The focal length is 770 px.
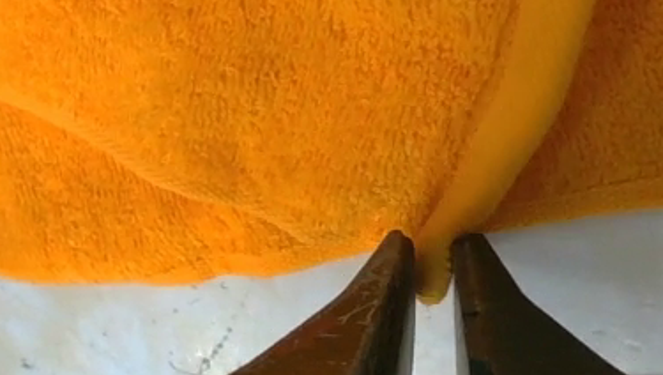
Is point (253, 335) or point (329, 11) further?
point (253, 335)

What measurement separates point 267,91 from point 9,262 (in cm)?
9.9

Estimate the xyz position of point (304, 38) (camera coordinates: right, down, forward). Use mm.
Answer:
(-4, -27, 142)

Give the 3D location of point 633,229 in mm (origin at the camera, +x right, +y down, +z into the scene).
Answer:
(56, 8, 135)

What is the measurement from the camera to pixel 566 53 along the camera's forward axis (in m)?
0.121

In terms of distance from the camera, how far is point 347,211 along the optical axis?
6.12 inches

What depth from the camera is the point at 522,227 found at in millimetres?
146

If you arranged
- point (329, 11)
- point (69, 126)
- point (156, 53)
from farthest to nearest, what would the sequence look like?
point (69, 126) → point (156, 53) → point (329, 11)

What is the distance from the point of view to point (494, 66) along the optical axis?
12.9cm

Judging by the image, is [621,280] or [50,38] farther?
[50,38]

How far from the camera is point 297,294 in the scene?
0.181 metres

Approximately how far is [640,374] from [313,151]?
7.9 cm

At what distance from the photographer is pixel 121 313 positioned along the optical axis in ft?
0.701

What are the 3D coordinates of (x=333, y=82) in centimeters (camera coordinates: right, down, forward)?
(0.1, -2.0, 14.3)

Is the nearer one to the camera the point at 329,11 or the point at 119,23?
the point at 329,11

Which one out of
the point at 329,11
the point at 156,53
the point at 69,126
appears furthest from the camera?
the point at 69,126

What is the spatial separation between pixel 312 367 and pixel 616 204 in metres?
0.073

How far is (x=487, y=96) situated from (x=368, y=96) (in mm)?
23

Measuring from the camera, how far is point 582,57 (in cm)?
12.4

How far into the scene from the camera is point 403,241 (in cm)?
13.5

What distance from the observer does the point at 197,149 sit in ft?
0.531

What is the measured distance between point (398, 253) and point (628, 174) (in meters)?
0.043
